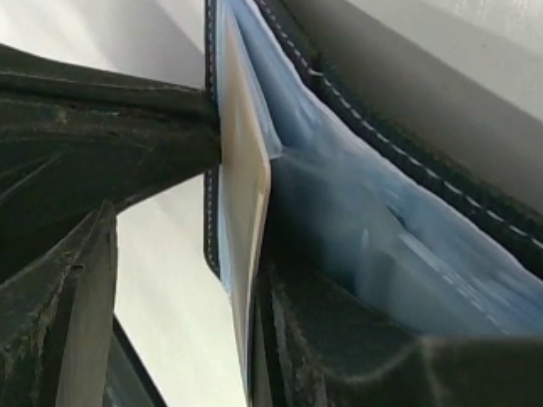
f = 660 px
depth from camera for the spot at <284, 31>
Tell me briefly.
The camera is 11.4 cm from the spot at <284, 31>.
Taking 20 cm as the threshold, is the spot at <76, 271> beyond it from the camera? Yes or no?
no
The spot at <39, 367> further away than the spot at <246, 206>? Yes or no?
no
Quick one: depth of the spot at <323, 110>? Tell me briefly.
Roughly 10.9 cm.
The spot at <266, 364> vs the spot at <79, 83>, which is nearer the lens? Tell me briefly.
I'd say the spot at <266, 364>.
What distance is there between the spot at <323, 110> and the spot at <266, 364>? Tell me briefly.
Roughly 4.1 cm in a straight line.
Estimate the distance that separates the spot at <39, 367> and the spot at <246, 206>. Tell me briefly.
Close to 6.0 cm.
